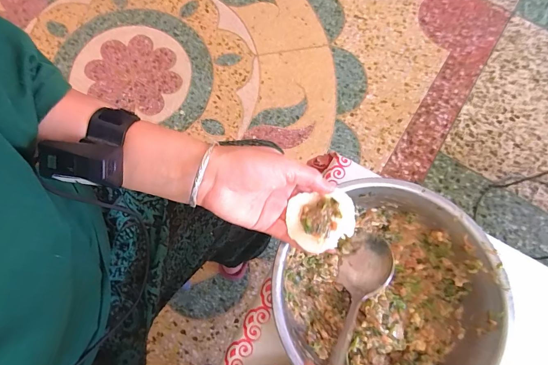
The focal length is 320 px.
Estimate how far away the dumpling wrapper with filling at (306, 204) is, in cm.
32.6
